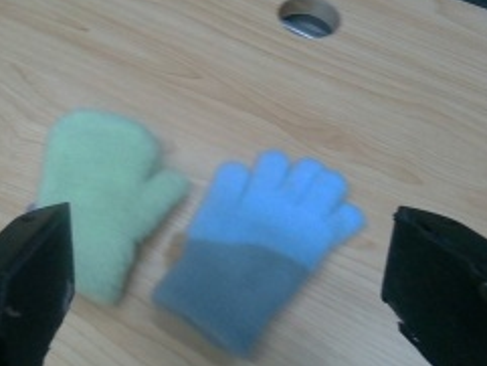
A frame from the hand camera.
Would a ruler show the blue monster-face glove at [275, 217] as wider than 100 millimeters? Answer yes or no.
no
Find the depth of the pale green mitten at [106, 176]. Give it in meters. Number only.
0.248
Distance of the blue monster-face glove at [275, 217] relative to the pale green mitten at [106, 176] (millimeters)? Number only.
99
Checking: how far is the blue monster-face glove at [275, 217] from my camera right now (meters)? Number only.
0.251
